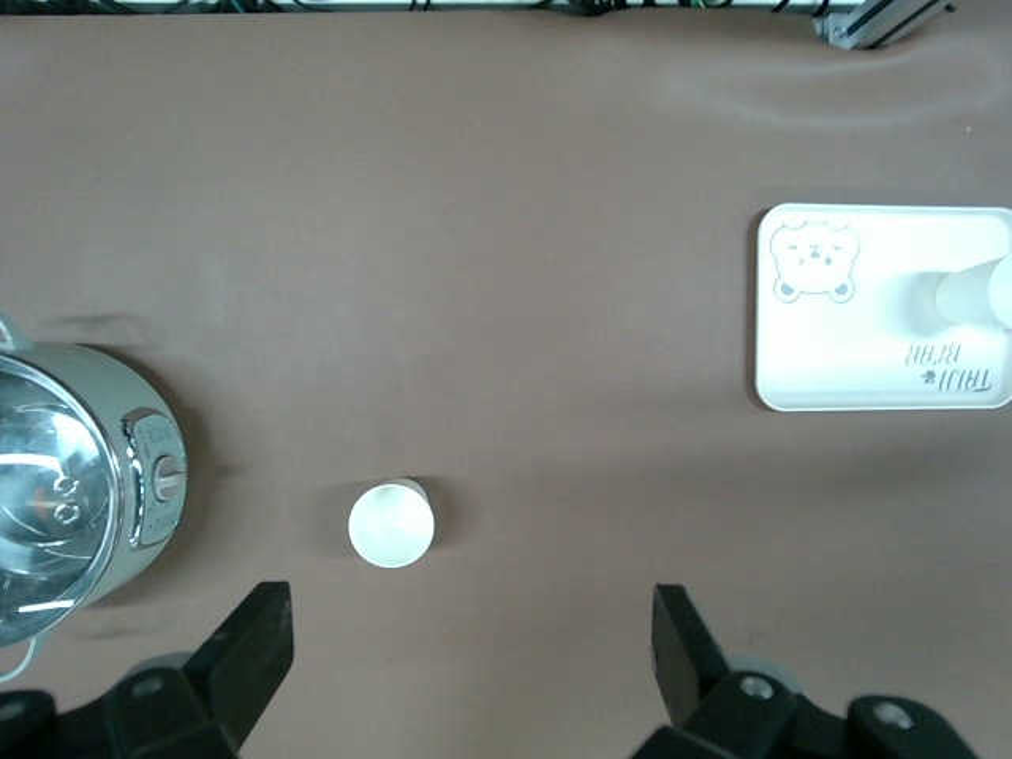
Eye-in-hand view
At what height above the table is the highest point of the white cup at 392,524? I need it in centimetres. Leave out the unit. 8.4
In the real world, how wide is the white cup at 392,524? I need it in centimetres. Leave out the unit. 7.8
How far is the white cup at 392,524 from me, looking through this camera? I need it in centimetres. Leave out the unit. 55.9
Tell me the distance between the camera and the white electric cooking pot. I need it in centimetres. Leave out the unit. 52.8
